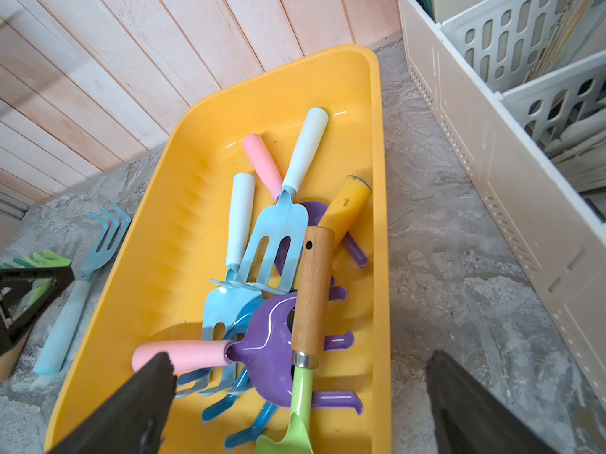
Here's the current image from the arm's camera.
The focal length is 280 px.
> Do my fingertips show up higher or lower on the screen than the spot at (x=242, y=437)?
higher
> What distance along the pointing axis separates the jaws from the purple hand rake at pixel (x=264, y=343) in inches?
3.3 inches
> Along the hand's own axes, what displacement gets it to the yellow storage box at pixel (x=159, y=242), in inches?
6.1 inches left, then 3.1 inches down, then 7.5 inches forward
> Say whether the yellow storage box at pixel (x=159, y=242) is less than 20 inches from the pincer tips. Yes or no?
yes
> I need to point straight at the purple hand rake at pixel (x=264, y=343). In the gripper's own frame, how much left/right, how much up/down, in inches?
1.2 inches left, then 3.6 inches down
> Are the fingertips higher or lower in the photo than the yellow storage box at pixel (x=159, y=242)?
lower
